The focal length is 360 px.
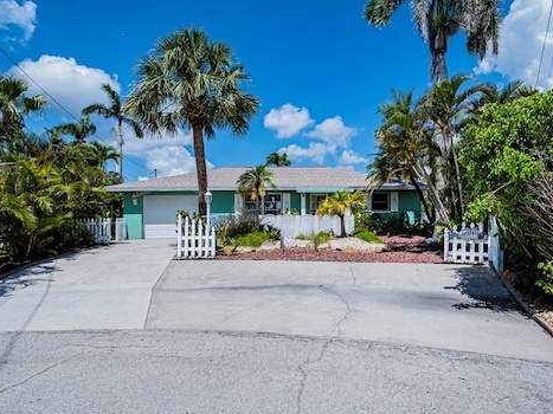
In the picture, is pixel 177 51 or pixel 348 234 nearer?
pixel 177 51

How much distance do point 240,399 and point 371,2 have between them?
57.9 ft

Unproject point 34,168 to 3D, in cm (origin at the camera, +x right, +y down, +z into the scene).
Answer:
(-736, -117, 1188)

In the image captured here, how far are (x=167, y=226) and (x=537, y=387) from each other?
57.7 feet

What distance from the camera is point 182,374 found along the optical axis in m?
3.66

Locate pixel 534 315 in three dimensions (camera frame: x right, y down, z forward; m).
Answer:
(3.90, 1.64, 5.18)

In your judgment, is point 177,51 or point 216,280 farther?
point 177,51

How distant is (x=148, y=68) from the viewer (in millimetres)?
12640

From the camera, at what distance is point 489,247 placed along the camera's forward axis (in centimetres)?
899

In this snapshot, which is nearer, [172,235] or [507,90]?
[507,90]

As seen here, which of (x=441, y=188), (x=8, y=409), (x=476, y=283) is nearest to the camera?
(x=8, y=409)

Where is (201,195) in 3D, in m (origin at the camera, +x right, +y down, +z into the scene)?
(-2.59, -0.39, 13.12)

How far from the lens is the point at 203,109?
12470 mm

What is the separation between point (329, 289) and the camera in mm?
7215

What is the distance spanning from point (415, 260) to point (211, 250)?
5942 millimetres

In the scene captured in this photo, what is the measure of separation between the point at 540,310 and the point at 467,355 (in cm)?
248

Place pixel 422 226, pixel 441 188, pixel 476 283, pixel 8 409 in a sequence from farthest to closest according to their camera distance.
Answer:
1. pixel 422 226
2. pixel 441 188
3. pixel 476 283
4. pixel 8 409

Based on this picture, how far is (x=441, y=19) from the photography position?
1490 cm

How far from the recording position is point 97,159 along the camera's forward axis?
2717 cm

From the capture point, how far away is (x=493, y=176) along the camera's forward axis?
16.7ft

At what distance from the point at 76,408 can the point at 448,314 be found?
194 inches

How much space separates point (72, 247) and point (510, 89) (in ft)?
55.6

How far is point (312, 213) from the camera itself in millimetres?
18906
